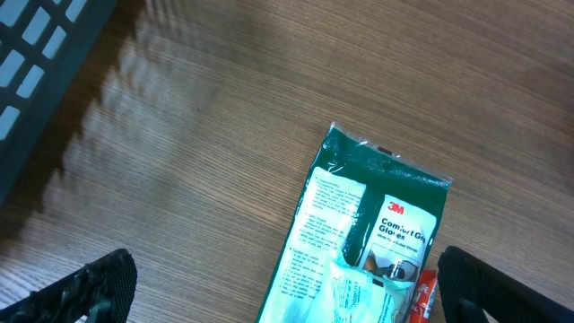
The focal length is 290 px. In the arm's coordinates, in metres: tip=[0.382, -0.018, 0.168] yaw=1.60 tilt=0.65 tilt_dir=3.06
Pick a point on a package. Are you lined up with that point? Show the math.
Package: at (369, 210)
Going straight down, the gripper lands at: (269, 235)
Error right in the image: about 0.092 m
Error up in the image: about 0.024 m
Image right, in the arm's axes = (cos(yaw), sin(yaw)) = (cos(1.60), sin(1.60)) = (-0.029, 1.000)
Image up, in the arm's axes = (-sin(yaw), cos(yaw)) = (-1.000, -0.029)
Move = error right * image right + error up * image up = 0.092 * (-0.029, 1.000) + 0.024 * (-1.000, -0.029) = (-0.027, 0.091) m
Target = tip + move = (0.382, -0.018) + (-0.027, 0.091) = (0.355, 0.073) m
Length of the move = sqrt((-0.027)^2 + 0.091^2) = 0.095 m
Lined up (within 0.02 m)? 0.095 >= 0.02, so no
